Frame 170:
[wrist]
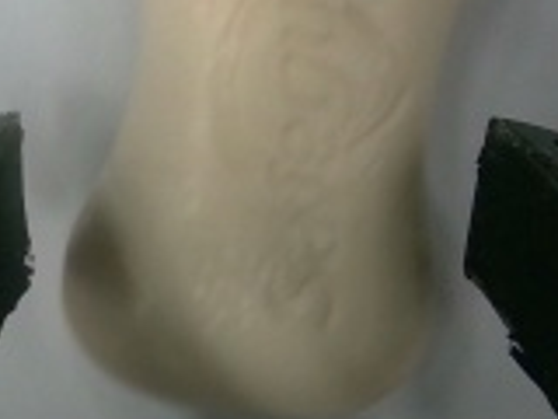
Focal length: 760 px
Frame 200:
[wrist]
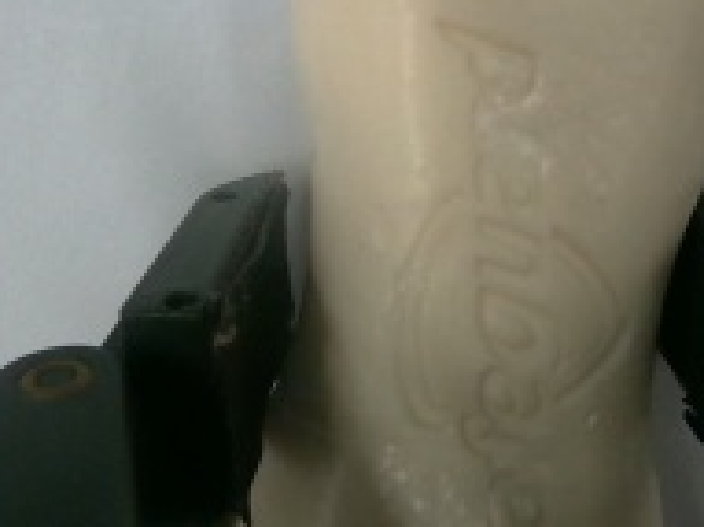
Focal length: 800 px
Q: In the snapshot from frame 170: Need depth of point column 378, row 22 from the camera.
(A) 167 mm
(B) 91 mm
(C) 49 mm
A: B
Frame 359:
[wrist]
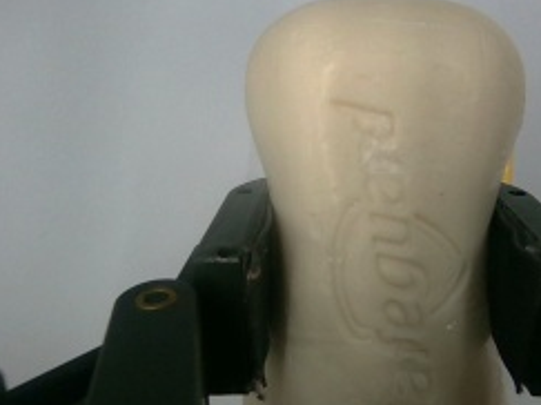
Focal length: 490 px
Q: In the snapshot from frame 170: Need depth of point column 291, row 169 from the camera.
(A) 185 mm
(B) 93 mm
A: B
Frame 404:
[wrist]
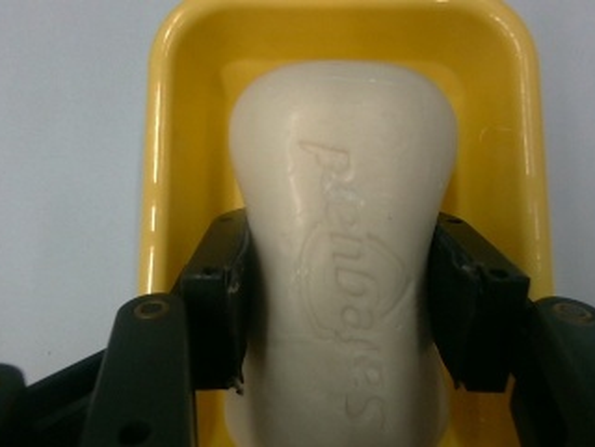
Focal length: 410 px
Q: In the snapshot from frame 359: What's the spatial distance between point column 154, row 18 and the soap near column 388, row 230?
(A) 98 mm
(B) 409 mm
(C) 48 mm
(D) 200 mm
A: D
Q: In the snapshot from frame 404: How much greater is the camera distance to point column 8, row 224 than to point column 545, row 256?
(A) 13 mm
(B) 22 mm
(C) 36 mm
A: C
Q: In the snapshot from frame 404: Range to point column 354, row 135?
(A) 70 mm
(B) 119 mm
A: A
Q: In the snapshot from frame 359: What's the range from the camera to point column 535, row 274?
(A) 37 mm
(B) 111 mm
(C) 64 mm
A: C
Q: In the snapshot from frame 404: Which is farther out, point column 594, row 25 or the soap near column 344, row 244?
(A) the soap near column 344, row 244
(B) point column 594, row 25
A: B
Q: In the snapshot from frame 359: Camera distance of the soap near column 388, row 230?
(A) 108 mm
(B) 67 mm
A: B
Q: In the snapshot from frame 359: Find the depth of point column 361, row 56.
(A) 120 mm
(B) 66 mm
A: B
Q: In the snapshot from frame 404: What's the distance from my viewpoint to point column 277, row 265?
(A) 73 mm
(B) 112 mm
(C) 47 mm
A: A
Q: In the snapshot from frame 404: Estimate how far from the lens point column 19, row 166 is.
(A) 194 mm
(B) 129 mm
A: B
